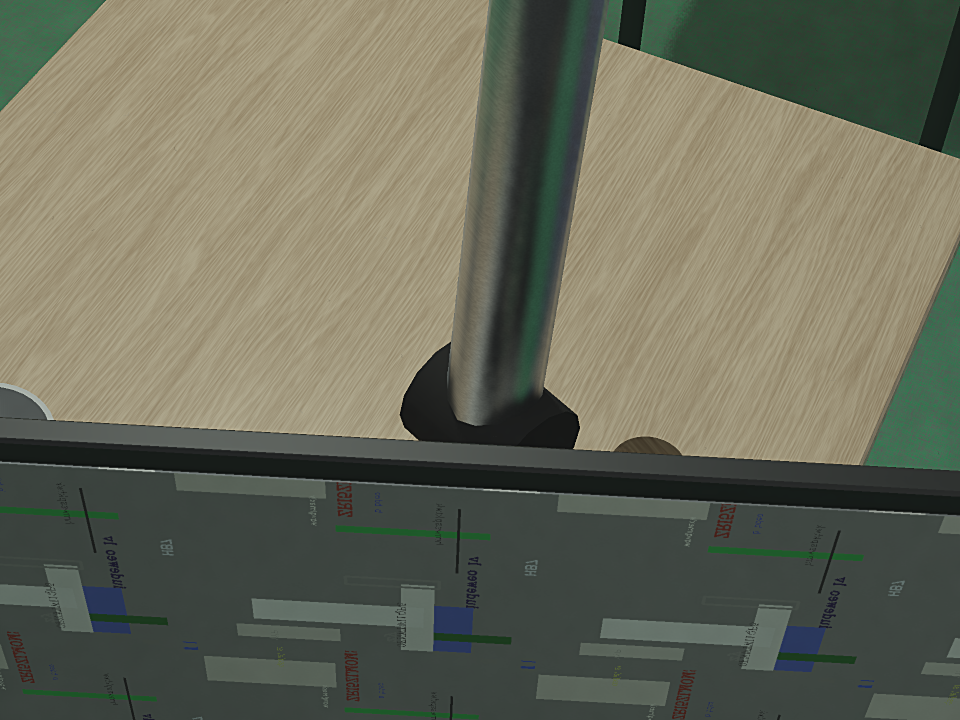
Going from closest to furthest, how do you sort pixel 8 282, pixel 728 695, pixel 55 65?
pixel 728 695 → pixel 8 282 → pixel 55 65

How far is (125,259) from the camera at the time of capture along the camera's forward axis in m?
1.173

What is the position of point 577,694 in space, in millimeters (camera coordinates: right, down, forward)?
(29, 98, 545)

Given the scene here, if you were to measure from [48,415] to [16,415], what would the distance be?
0.032 meters

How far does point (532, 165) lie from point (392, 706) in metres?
0.264

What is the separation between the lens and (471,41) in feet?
4.313

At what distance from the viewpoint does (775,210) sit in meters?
1.219

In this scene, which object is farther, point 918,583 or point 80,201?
point 80,201

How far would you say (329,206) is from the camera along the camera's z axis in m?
1.208

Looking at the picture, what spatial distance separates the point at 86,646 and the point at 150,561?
5.3cm

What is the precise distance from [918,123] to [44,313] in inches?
58.64

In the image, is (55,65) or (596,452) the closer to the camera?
(596,452)

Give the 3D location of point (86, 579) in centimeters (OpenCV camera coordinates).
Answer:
(-10.8, 6.0, 50.8)

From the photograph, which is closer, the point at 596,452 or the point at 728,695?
the point at 596,452

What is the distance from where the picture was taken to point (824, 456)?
3.585 ft

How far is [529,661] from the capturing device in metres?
0.532

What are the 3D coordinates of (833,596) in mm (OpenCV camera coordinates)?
(95, 63, 498)

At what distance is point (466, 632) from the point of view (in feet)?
1.708

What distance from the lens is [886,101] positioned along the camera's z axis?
2.377 metres

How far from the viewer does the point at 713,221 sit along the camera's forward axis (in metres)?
1.211

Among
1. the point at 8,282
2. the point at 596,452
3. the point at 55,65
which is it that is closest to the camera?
the point at 596,452

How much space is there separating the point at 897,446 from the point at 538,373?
125.8cm

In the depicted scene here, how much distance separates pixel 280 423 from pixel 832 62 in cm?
150.8
